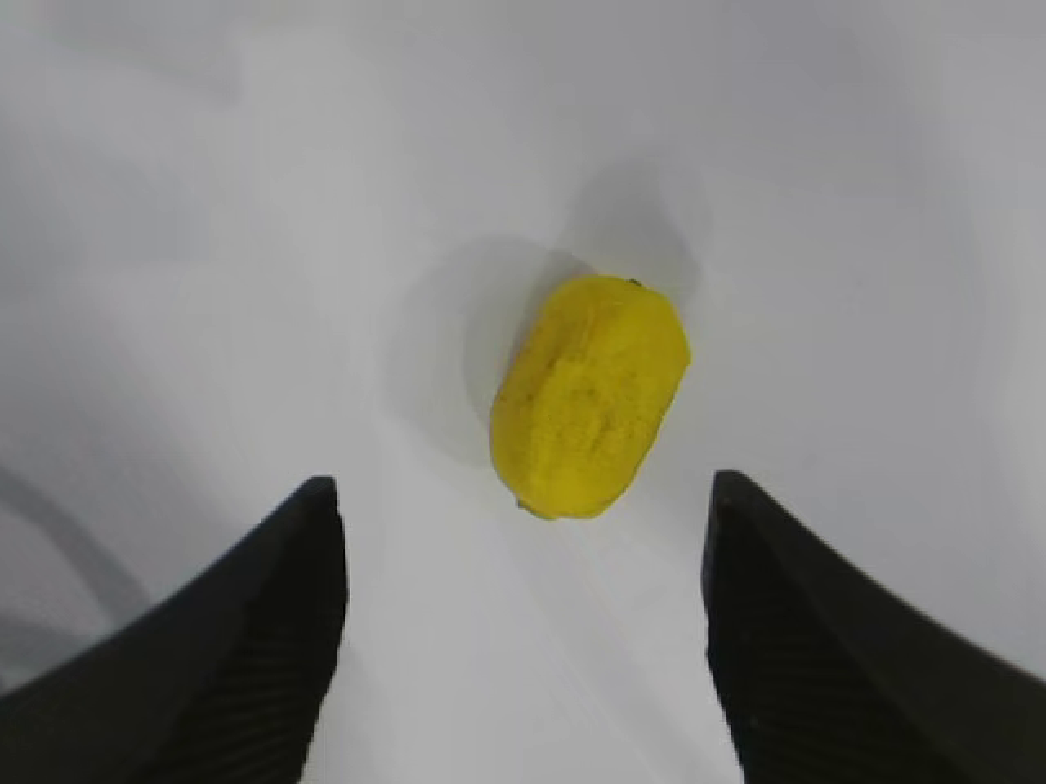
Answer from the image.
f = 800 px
How broad is the lemon? I need it in centimetres.
=> 4.7 centimetres
Please tell me the depth of the lemon as seen from the camera. I need it in centimetres.
=> 21.3 centimetres
What's your best estimate of how long the lemon is? I need it in centimetres.
=> 7.1 centimetres
